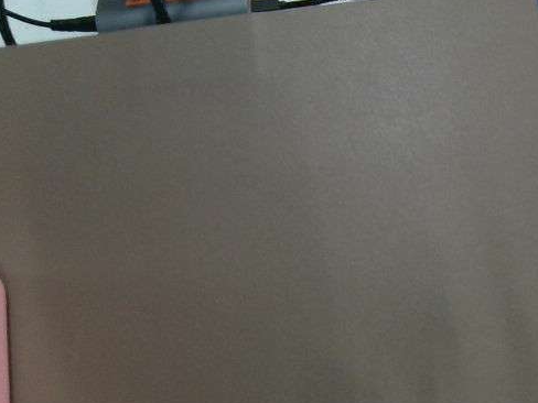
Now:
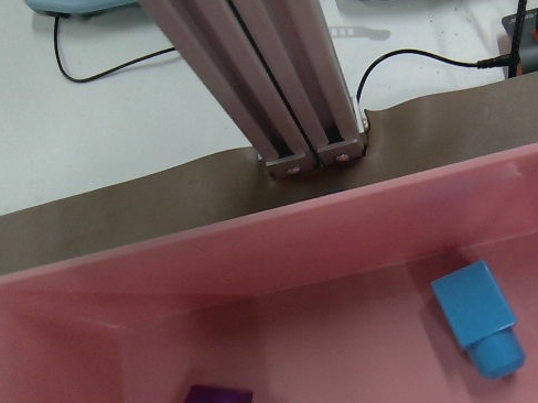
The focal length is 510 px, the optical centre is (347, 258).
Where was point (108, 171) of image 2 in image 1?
out of view
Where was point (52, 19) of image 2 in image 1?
out of view
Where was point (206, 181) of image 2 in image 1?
out of view
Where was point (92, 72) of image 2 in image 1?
out of view
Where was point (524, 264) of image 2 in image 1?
out of view
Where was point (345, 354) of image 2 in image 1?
out of view
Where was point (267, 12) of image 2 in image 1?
out of view
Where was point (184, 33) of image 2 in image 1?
out of view
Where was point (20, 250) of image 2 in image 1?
out of view
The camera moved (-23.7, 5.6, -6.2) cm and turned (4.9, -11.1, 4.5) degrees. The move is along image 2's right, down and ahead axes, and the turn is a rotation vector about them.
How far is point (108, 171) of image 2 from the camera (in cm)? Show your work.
Match in image 1: out of view, so can't triangulate
Depth ≈ 49.6 cm
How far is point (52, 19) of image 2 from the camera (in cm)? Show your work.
Match in image 1: out of view, so can't triangulate
Depth ≈ 56.0 cm
